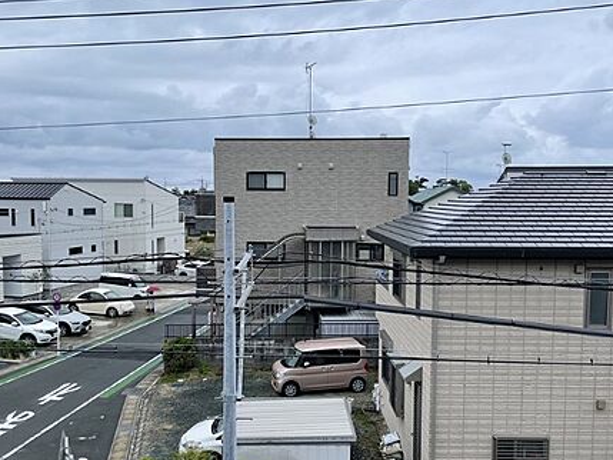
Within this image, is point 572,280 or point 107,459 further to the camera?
point 107,459

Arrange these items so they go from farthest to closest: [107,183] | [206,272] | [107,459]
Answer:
[107,183] → [206,272] → [107,459]

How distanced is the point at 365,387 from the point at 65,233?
993 inches

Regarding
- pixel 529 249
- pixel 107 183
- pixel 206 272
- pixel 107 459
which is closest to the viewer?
pixel 529 249

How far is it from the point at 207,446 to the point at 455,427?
178 inches

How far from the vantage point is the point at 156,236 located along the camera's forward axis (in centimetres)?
4884

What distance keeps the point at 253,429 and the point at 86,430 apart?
21.6 ft

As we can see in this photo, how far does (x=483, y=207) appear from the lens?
11646 mm

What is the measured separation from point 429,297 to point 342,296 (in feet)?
41.8

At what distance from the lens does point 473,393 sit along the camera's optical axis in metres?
10.8

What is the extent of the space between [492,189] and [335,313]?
39.2ft

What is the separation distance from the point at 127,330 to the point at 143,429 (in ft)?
44.6

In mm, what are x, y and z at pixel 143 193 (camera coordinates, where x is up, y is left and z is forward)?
(2436, 10925, 46684)

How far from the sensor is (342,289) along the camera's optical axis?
920 inches

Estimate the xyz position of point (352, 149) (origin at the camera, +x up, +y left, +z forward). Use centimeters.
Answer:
(272, -154, 2373)

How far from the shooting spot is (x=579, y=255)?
34.5 feet

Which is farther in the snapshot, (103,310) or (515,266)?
(103,310)

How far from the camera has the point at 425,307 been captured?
1123cm

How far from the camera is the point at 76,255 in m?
40.2

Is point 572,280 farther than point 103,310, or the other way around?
point 103,310

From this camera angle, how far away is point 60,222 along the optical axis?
37.9m

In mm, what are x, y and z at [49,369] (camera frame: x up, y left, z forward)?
(-4483, 8275, 22191)

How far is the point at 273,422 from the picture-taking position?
37.1 ft
